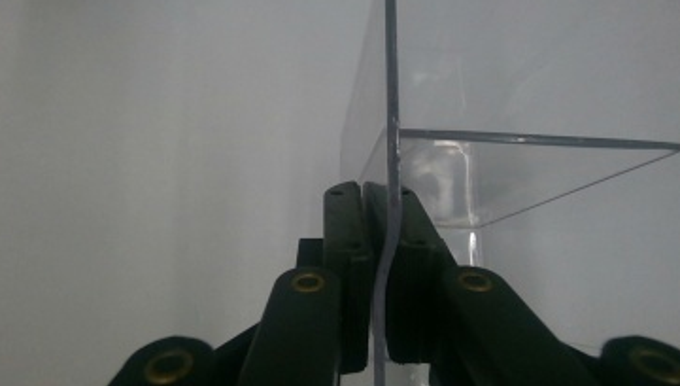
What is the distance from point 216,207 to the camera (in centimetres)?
19.6

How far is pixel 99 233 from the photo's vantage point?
183 mm

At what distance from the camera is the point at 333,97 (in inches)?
8.73

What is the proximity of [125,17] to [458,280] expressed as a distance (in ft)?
0.72

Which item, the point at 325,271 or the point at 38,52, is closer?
the point at 325,271

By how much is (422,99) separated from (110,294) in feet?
0.61

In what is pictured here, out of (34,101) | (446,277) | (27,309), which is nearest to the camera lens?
(446,277)

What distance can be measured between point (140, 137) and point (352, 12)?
137mm

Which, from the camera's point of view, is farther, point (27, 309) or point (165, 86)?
point (165, 86)

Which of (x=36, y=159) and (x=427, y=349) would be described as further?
(x=36, y=159)

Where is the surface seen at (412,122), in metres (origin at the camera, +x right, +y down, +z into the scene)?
(0.040, -0.039, 0.226)

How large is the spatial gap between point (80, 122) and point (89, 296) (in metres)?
0.08

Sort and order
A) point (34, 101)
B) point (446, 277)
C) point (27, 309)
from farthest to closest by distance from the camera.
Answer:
point (34, 101) > point (27, 309) > point (446, 277)

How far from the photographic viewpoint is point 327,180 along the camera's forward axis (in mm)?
210

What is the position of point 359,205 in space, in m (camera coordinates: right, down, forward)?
(0.005, 0.003, 0.097)

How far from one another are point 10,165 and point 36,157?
1.2 cm

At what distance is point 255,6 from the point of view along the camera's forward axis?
0.23 metres

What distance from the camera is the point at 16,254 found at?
0.571ft

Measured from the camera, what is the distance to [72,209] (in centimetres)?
18.3

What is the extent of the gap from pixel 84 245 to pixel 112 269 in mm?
17

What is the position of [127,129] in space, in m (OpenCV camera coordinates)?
(-0.105, -0.031, 0.196)

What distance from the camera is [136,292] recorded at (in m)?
0.18

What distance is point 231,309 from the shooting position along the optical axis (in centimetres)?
18.6
